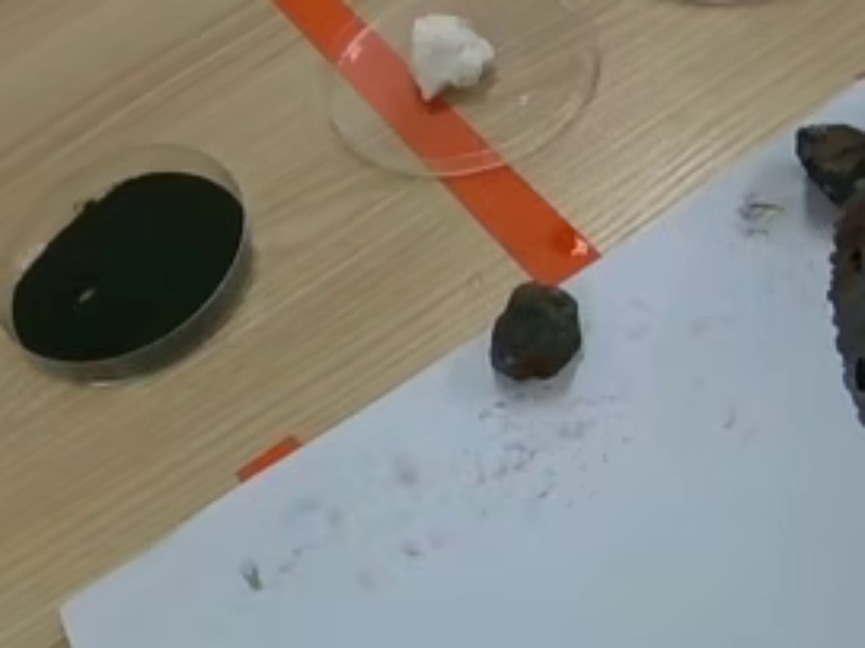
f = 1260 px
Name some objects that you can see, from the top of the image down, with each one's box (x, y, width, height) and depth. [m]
- white lump: [409, 13, 86, 89], 0.416 m
- black powder: [10, 172, 236, 192], 0.415 m
- dark rock: [492, 281, 89, 99], 0.332 m

